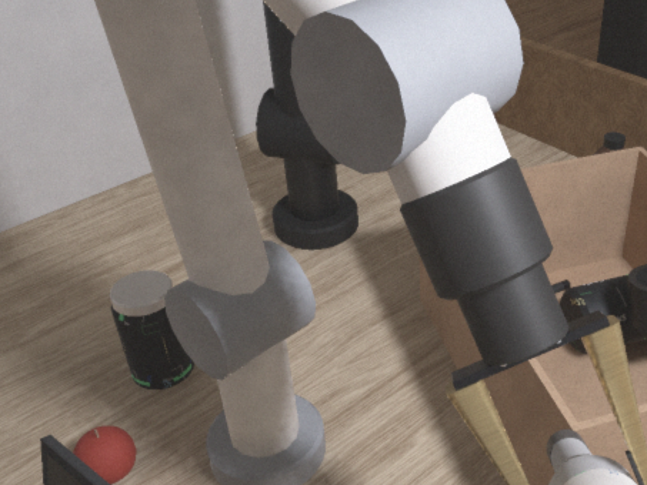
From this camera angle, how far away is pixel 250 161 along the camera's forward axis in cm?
138.5

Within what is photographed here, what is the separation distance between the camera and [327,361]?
96.8 centimetres

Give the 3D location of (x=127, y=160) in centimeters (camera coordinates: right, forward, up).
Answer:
(-30.9, 134.5, 13.1)

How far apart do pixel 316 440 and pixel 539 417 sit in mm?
239

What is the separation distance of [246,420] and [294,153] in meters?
0.423

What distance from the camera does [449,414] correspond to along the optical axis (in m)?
0.879

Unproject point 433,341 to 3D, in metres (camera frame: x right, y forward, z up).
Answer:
(0.134, 0.979, -0.121)

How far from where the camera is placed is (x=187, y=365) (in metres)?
0.957

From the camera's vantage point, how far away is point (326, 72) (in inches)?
17.57

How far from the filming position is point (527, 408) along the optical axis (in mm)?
723

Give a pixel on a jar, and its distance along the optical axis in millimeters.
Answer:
(149, 330), 899 millimeters

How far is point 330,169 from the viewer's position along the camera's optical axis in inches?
44.31

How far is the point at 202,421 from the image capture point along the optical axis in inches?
35.79
